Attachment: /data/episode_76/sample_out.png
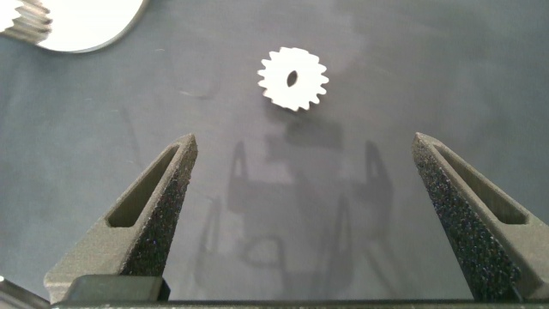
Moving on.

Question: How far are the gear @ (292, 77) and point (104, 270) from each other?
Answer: I'd say 16.7 cm.

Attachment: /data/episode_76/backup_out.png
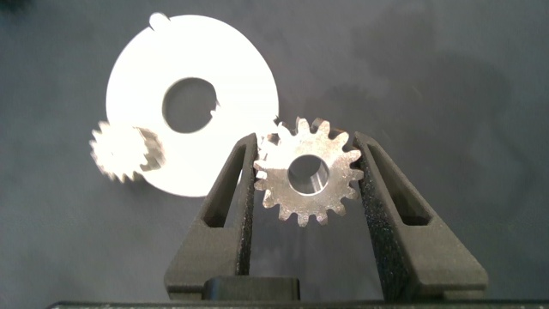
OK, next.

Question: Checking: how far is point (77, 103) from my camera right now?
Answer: It's about 24.0 cm away.

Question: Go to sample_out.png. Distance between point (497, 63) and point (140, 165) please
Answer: That's roughly 29.5 cm.

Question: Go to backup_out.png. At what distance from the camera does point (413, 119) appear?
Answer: Its depth is about 21.2 cm.

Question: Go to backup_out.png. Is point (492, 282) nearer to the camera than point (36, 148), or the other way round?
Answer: It's point (492, 282).

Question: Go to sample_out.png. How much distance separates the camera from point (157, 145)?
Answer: Around 23.7 cm.

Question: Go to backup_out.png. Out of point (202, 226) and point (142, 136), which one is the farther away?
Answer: Point (142, 136), I'd say.

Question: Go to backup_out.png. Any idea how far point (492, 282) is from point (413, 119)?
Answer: The distance is about 13.5 cm.

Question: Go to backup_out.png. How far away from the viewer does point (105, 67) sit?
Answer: 23.8 cm or so.

